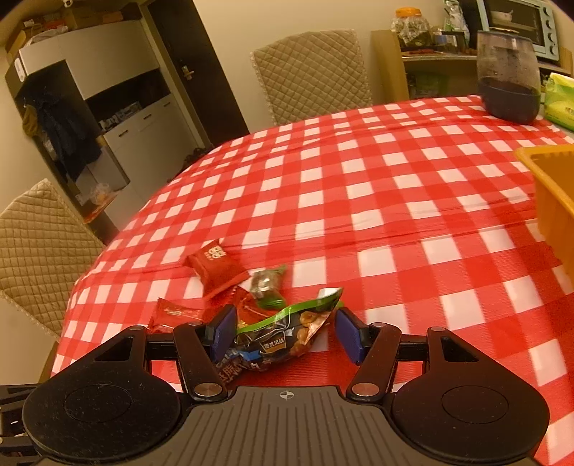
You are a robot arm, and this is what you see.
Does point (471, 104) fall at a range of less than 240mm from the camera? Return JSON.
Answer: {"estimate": false}
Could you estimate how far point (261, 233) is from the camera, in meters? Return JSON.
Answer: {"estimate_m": 0.275}
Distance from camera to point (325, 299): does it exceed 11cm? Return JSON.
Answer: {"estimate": true}
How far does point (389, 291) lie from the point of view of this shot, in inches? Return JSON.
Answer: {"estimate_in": 7.2}
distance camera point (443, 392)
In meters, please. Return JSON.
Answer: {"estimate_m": 0.051}
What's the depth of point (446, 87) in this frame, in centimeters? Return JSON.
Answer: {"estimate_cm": 95.6}
